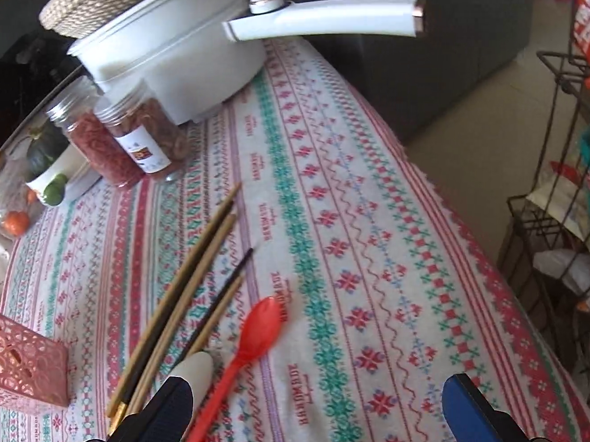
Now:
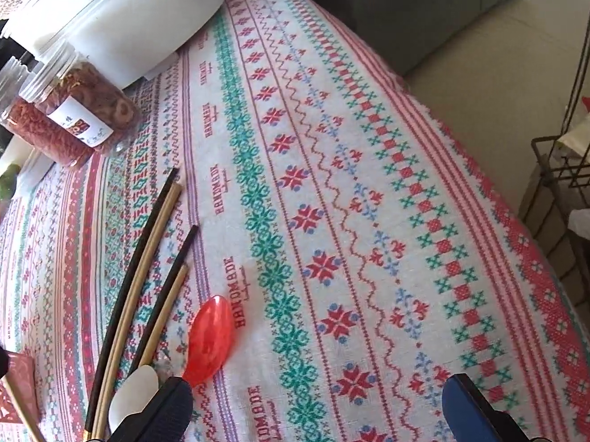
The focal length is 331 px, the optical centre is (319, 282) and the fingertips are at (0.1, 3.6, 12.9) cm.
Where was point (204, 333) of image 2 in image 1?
[253, 326]
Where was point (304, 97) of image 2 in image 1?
[334, 158]
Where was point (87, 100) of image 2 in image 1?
[154, 131]
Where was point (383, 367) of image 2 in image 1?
[390, 348]
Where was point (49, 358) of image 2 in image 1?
[88, 349]
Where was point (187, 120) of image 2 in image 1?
[237, 164]
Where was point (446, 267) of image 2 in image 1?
[433, 282]
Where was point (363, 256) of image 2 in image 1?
[377, 275]
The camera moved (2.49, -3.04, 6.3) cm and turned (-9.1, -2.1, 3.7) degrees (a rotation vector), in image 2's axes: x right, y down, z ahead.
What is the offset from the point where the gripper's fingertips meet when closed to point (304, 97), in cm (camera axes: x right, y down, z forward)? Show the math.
Match in image 1: (334, 158)
Lens distortion: too large to triangulate
Depth ≈ 19.6 cm
Right of the camera ≈ -1.0 cm
Down from the camera ≈ -12.4 cm
From the fingertips = (right, down, depth) − fingertips = (-1.0, -12.4, 19.6) − (0.1, 3.6, 12.9) = (-1.1, -16.0, 6.7) cm
Between the fingers? no
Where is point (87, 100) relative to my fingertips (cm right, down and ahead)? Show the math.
Match in image 1: (154, 131)
Lens distortion: too large to triangulate
Depth ≈ 18.4 cm
Right of the camera ≈ -18.6 cm
Down from the camera ≈ -14.6 cm
From the fingertips = (right, down, depth) − fingertips = (-18.6, -14.6, 18.4) − (0.1, 3.6, 12.9) = (-18.7, -18.2, 5.5) cm
Between the fingers? no
